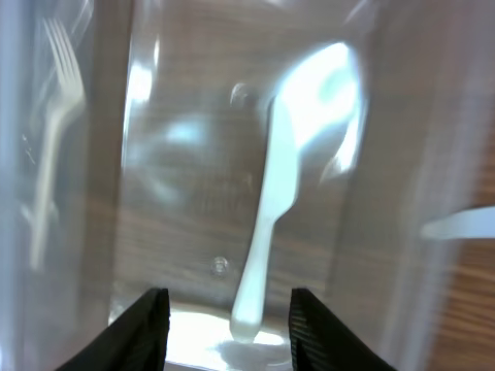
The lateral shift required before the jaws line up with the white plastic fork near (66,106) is eleven centimetres left.
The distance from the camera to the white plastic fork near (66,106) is twenty-three centimetres.
